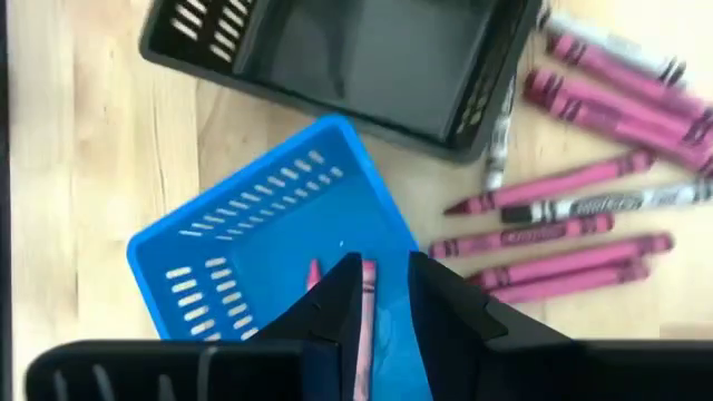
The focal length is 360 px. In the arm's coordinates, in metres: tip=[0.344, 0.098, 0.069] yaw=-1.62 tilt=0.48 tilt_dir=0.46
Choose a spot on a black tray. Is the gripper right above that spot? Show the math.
Black tray: at (402, 62)
Where the gripper would land: (413, 249)
Offset right in the picture ≈ -0.006 m
Offset up in the picture ≈ 0.096 m
Picture right, in the arm's axes = (cos(yaw), sin(yaw)) = (cos(-1.62), sin(-1.62)) = (-0.049, -0.999)
Picture up, in the arm's axes = (-sin(yaw), cos(yaw)) = (0.999, -0.049)
Move = offset right · picture right + offset up · picture up = -0.006 · (-0.049, -0.999) + 0.096 · (0.999, -0.049) = (0.096, 0.001) m
New position = tip + move = (0.344, 0.098) + (0.096, 0.001) = (0.440, 0.099) m
Distance to move = √(0.096² + 0.001²) = 0.096 m
Lined up (within 0.02 m)? 0.096 ≥ 0.02, so no
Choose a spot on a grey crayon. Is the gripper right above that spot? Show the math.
Grey crayon: at (496, 159)
Where the gripper would land: (413, 249)
Offset right in the picture ≈ 0.039 m
Offset up in the picture ≈ 0.043 m
Picture right, in the arm's axes = (cos(yaw), sin(yaw)) = (cos(-1.62), sin(-1.62)) = (-0.049, -0.999)
Picture up, in the arm's axes = (-sin(yaw), cos(yaw)) = (0.999, -0.049)
Move = offset right · picture right + offset up · picture up = 0.039 · (-0.049, -0.999) + 0.043 · (0.999, -0.049) = (0.041, -0.041) m
New position = tip + move = (0.344, 0.098) + (0.041, -0.041) = (0.385, 0.057) m
Distance to move = √(0.041² + (-0.041)²) = 0.058 m
Lined up (within 0.02 m)? 0.058 ≥ 0.02, so no
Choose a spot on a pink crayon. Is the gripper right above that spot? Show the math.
Pink crayon: at (524, 272)
Where the gripper would land: (413, 249)
Offset right in the picture ≈ 0.050 m
Offset up in the picture ≈ -0.009 m
Picture right, in the arm's axes = (cos(yaw), sin(yaw)) = (cos(-1.62), sin(-1.62)) = (-0.049, -0.999)
Picture up, in the arm's axes = (-sin(yaw), cos(yaw)) = (0.999, -0.049)
Move = offset right · picture right + offset up · picture up = 0.050 · (-0.049, -0.999) + (-0.009) · (0.999, -0.049) = (-0.011, -0.050) m
New position = tip + move = (0.344, 0.098) + (-0.011, -0.050) = (0.333, 0.048) m
Distance to move = √((-0.011)² + (-0.050)²) = 0.051 m
Lined up (within 0.02 m)? 0.051 ≥ 0.02, so no
